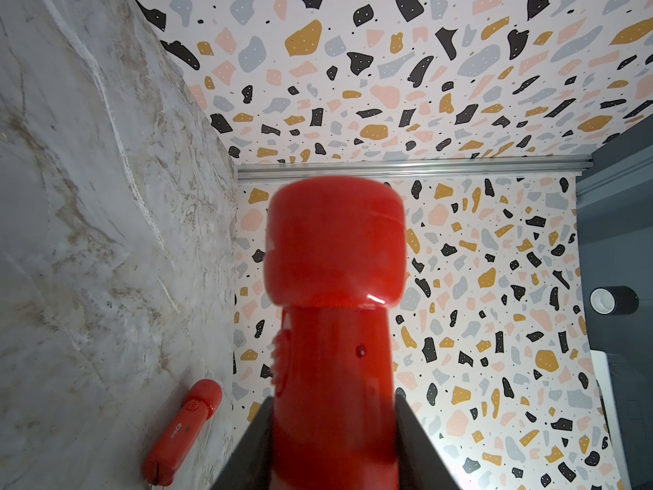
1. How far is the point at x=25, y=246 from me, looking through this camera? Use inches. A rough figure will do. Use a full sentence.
Relative to the camera, the point at x=25, y=246 sits at a depth of 7 in.
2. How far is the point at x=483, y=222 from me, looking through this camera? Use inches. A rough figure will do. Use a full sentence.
Relative to the camera, the point at x=483, y=222 sits at a depth of 30 in.
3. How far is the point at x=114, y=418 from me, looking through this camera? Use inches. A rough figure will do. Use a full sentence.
Relative to the camera, the point at x=114, y=418 sits at a depth of 10 in.
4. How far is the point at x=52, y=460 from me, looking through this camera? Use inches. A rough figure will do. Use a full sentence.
Relative to the camera, the point at x=52, y=460 sits at a depth of 8 in.
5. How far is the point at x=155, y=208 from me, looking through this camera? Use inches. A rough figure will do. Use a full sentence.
Relative to the camera, the point at x=155, y=208 sits at a depth of 13 in.
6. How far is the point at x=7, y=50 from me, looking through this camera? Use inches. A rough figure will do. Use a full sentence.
Relative to the camera, the point at x=7, y=50 sits at a depth of 7 in.
